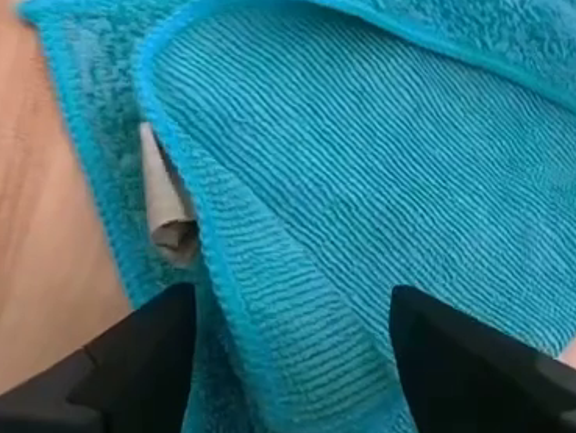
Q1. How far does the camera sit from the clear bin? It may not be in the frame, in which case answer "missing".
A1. missing

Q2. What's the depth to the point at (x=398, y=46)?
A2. Roughly 15.1 cm.

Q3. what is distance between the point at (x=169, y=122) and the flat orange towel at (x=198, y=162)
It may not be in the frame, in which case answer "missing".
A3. missing

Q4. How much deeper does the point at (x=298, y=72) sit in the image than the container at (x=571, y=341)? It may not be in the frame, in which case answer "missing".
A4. missing

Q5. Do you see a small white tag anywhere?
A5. Yep.

